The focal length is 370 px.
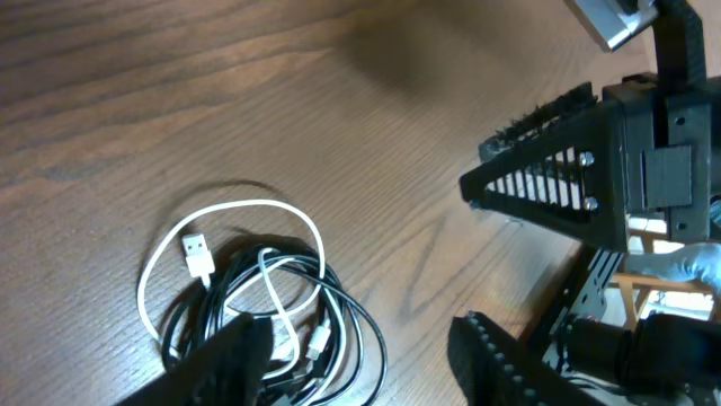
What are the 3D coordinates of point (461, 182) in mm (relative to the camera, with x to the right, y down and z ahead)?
(54, -12, 203)

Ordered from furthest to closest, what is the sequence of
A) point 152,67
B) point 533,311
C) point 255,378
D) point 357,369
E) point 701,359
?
point 533,311 → point 701,359 → point 357,369 → point 152,67 → point 255,378

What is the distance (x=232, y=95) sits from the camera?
0.247 metres

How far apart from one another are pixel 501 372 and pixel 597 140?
0.416ft

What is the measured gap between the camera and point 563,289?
480 mm

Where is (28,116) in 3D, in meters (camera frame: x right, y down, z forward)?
(-0.173, -0.045, 0.188)

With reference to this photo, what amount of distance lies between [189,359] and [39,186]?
0.187 metres

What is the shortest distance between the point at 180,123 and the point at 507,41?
1.234 feet

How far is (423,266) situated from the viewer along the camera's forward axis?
0.344 metres

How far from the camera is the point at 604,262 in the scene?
51.4 centimetres

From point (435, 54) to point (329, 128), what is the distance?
0.148m

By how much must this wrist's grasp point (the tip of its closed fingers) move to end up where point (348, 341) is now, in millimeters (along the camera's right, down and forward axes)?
(-11, 78, 201)

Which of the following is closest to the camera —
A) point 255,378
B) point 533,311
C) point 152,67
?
point 255,378

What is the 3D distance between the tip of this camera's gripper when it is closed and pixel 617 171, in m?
0.133

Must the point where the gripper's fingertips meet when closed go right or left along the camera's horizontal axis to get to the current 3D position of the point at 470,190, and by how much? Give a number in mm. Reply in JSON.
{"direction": "right", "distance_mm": 59}

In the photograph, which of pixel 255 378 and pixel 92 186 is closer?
pixel 255 378

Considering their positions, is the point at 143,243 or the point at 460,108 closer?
the point at 143,243

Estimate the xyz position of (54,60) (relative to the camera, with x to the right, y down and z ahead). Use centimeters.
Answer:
(-16.5, -7.7, 19.4)

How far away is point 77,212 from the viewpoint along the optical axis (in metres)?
0.198

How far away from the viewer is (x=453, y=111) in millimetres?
373

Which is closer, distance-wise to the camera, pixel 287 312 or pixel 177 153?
pixel 177 153

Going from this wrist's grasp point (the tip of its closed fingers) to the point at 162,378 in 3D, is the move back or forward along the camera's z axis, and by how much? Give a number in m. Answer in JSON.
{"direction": "back", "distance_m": 0.034}

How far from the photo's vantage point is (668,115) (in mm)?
145

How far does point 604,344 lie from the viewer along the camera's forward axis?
0.391 m

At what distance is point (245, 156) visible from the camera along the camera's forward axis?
0.825 ft

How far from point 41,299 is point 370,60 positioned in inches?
10.85

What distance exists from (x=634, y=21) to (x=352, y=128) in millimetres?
192
